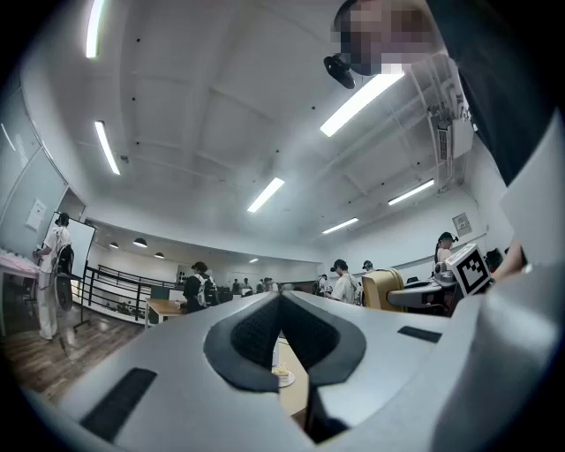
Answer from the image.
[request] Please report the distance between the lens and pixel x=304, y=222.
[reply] 517.0 cm
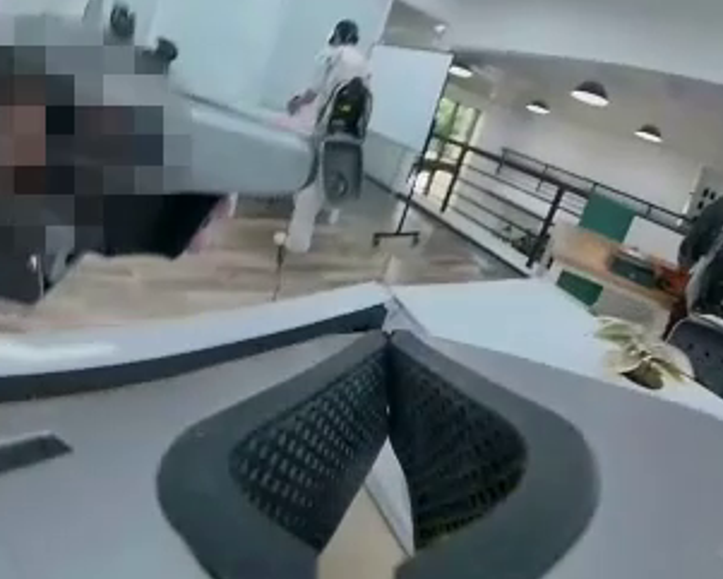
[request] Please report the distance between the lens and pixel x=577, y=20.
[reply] 243.4 cm
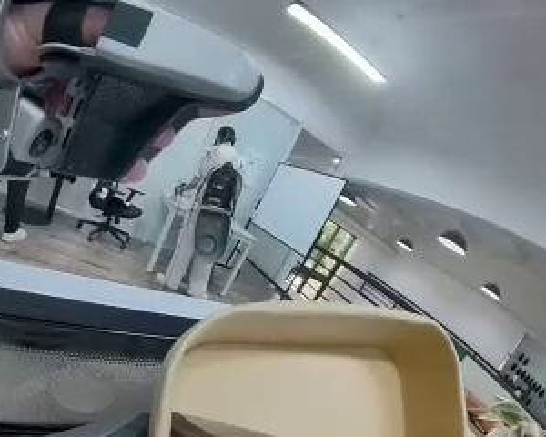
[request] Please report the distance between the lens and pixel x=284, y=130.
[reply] 415.2 cm
